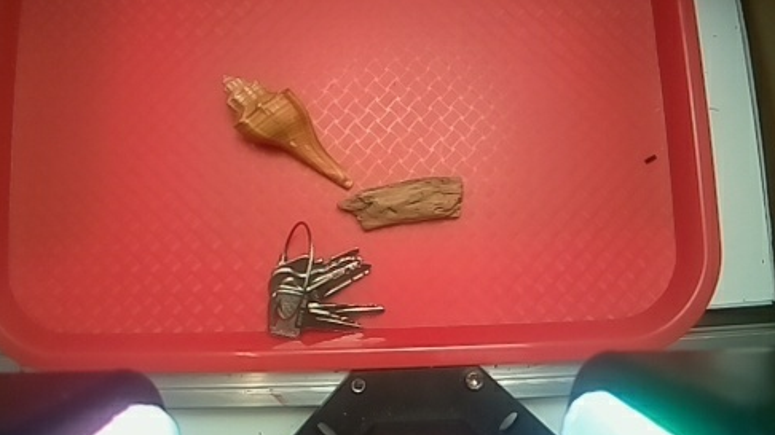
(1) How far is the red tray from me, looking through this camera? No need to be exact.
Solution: approximately 12 inches
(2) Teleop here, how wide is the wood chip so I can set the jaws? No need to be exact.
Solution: approximately 1 inch
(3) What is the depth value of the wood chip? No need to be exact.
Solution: approximately 11 inches
